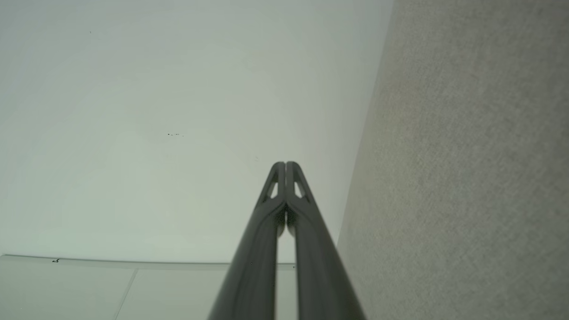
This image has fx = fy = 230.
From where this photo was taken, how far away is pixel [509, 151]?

5.1 inches

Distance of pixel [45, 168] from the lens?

25.2 inches

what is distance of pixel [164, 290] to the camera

31.3 inches

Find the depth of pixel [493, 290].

5.4 inches

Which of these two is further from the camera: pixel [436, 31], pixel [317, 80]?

pixel [317, 80]

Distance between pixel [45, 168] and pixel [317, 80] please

32.9 inches

